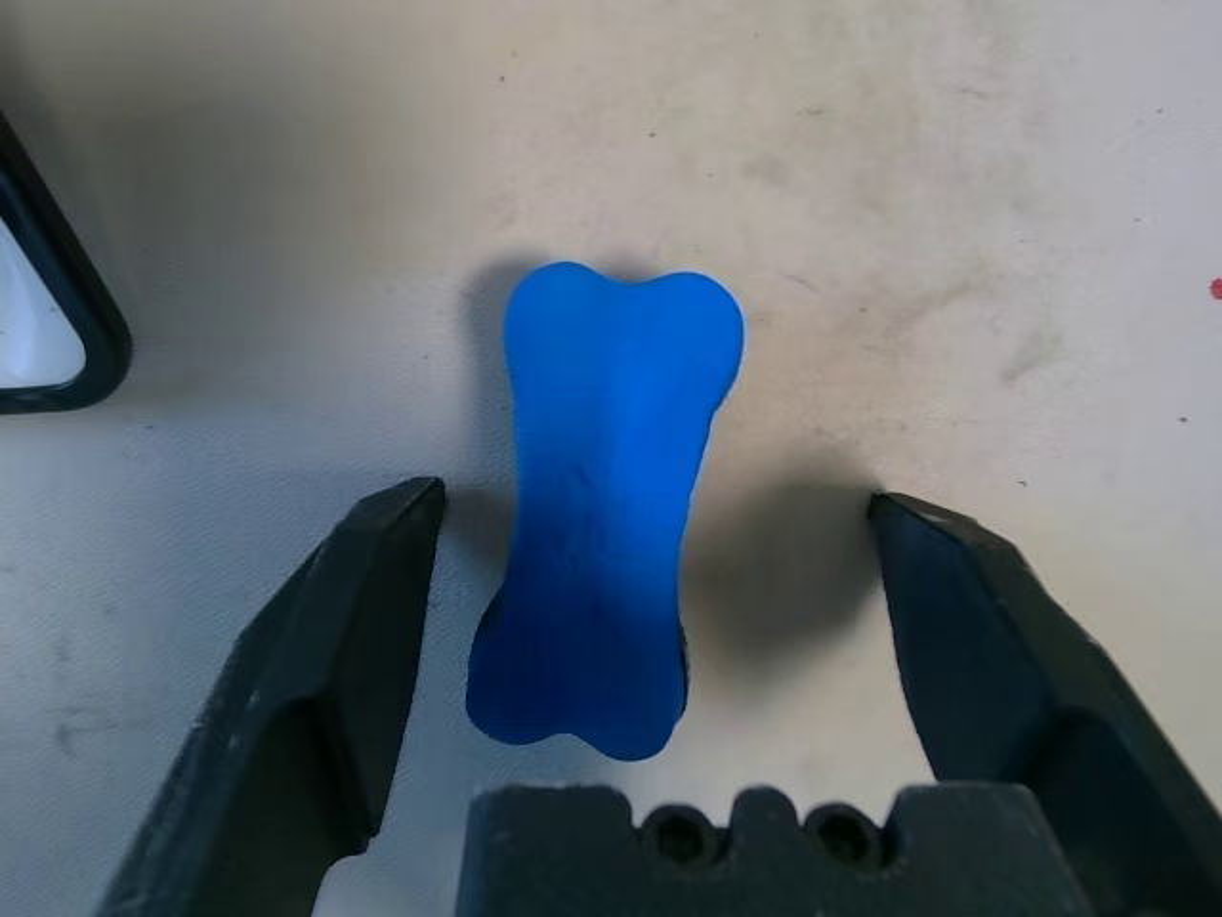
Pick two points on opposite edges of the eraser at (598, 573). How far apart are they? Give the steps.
True size ≈ 7.0 cm
Edges: (581, 739), (629, 281)
Size in pixels = √((629 − 581)² + (739 − 281)²) = 461 px
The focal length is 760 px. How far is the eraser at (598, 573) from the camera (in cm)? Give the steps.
Depth = focal length × true size ÷ size in pixels = 760 × 7.0 ÷ 461 = 11.5 cm
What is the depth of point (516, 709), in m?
0.117
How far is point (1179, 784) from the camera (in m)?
0.067
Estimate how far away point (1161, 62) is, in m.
0.120
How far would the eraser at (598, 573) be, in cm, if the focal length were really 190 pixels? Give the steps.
Depth = focal length × true size ÷ size in pixels = 190 × 7.0 ÷ 461 = 2.9 cm
